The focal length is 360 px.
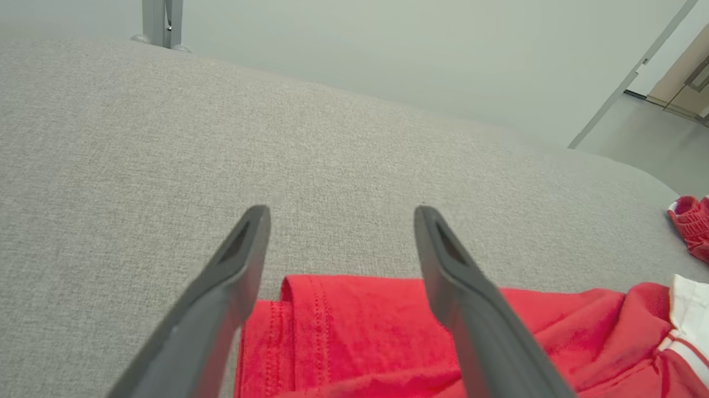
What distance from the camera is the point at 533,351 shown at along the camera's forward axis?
64 millimetres

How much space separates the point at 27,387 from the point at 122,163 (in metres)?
0.137

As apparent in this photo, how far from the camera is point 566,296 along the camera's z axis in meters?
0.259

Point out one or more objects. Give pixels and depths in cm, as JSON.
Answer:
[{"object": "red garment", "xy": [360, 363], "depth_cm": 17.1}]

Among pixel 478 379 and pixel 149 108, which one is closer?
pixel 478 379

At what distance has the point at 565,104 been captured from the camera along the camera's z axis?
0.818m

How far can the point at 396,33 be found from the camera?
2.193ft

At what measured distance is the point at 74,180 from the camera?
20.2 centimetres

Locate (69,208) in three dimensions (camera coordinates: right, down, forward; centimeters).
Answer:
(-16.1, 0.5, 18.9)

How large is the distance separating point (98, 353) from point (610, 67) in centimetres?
96.0

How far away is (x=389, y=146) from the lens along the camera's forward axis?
0.346 metres

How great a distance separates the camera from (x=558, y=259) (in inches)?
11.87

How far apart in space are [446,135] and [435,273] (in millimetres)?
353

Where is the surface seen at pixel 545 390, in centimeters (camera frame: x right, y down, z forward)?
(3.1, 3.1, 5.8)

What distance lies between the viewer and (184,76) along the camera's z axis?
32.8 cm

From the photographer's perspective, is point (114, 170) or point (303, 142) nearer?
point (114, 170)

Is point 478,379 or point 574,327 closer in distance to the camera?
point 478,379

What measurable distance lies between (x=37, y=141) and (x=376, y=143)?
0.262 metres
